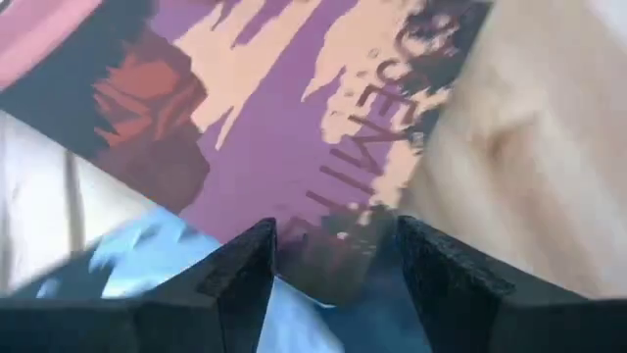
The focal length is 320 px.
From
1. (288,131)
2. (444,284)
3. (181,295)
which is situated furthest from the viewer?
(288,131)

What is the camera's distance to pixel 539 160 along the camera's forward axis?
0.458 feet

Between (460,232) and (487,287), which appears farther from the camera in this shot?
(460,232)

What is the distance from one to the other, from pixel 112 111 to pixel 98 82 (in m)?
0.017

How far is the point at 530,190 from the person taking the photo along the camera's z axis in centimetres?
13.6

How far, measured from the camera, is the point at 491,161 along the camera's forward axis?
14.0cm

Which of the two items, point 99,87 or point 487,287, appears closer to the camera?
point 487,287

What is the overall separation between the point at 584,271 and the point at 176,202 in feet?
0.532

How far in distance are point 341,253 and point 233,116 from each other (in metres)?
0.069

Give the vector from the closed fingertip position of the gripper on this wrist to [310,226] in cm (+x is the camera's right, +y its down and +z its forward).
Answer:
(-1.1, -0.1, 0.5)

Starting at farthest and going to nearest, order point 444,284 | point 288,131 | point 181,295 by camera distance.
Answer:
point 288,131 → point 444,284 → point 181,295

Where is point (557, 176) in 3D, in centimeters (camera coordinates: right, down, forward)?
(10.7, 0.0, 13.7)

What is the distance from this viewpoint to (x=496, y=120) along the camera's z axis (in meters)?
0.146

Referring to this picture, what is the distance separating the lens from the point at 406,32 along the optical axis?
14.3 cm

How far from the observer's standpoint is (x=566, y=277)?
0.411 feet

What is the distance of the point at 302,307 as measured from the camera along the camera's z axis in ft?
0.370

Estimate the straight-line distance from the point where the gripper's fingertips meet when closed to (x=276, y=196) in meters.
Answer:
0.028

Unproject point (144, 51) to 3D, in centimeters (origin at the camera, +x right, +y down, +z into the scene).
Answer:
(-7.6, -5.6, 14.2)

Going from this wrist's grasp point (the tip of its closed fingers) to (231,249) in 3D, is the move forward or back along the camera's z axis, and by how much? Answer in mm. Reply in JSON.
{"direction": "back", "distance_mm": 32}

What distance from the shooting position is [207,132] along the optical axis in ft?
0.420

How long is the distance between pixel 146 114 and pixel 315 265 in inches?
3.65

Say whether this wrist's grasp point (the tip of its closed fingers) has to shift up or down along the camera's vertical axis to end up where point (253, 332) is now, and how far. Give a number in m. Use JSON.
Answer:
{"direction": "down", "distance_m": 0.019}

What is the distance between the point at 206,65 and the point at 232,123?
3.2 centimetres

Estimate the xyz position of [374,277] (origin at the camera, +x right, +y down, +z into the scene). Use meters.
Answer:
(0.023, 0.037, 0.116)

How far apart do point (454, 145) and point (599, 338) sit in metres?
0.111

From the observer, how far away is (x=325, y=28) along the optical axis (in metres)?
0.144
